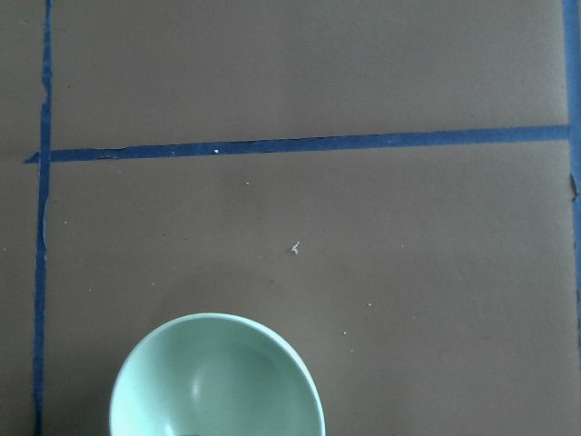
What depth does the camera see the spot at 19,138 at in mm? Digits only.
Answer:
351
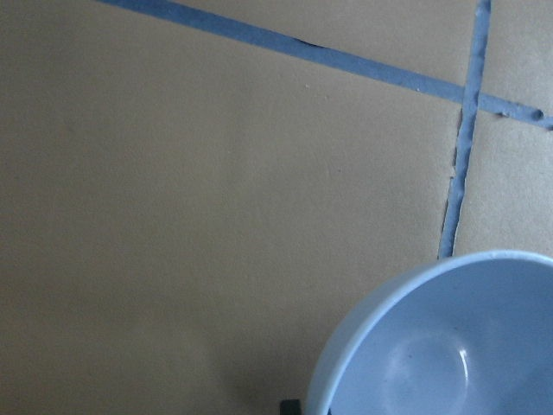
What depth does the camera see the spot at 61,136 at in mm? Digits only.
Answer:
181
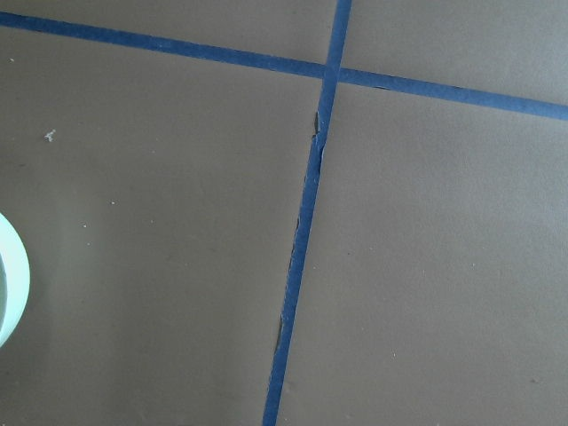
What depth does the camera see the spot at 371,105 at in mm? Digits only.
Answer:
291
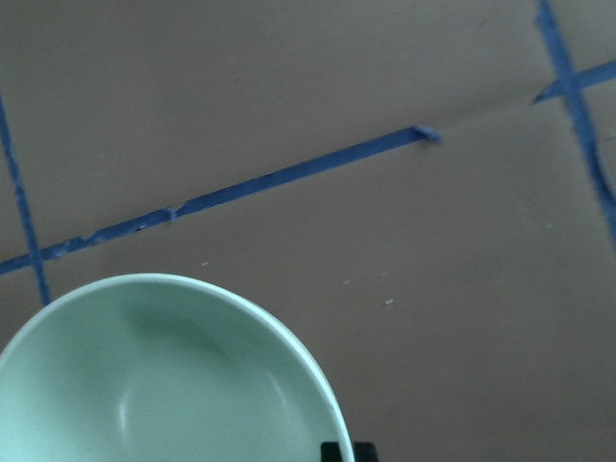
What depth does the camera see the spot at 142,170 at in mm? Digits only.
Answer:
327
